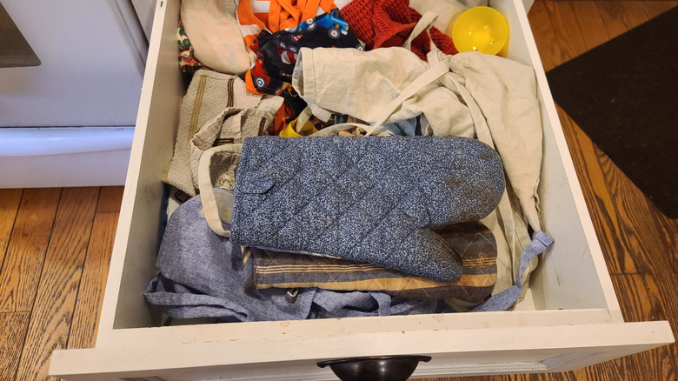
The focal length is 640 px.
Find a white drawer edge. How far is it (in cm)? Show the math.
Location: (354, 326)
Edge pixels: (100, 344), (608, 316)
Apparent size = √((608 − 100)² + (344 − 316)²) = 509 px
Physical size ≈ 54.4 cm
Distance from the camera = focal length × physical size ÷ apparent size = 640 × 54.4 ÷ 509 = 68.4 cm
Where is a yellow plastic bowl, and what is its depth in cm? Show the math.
Location: (480, 30)
Edge pixels: (452, 31), (508, 30)
Apparent size = √((508 − 452)² + (31 − 30)²) = 56 px
Physical size ≈ 8.9 cm
Distance from the camera = focal length × physical size ÷ apparent size = 640 × 8.9 ÷ 56 = 101.7 cm
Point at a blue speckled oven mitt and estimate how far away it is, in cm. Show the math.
Location: (363, 197)
Edge pixels: (235, 197), (499, 197)
Apparent size = 499 − 235 = 264 px
Physical size ≈ 30.5 cm
Distance from the camera = focal length × physical size ÷ apparent size = 640 × 30.5 ÷ 264 = 73.9 cm
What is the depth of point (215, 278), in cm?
79.6
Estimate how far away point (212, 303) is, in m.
0.77
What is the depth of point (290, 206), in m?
0.72
